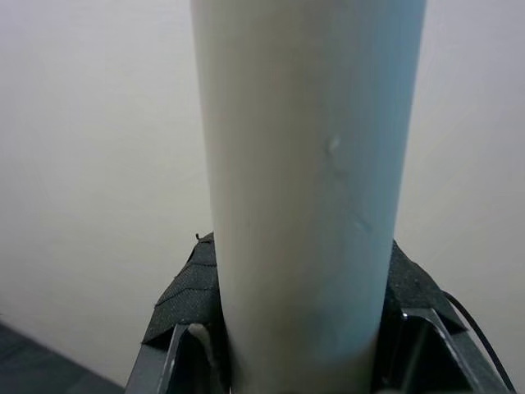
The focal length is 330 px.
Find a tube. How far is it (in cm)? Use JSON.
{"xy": [307, 197], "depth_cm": 5.4}
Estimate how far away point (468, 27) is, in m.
0.320
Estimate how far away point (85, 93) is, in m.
0.395
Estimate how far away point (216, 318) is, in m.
0.064
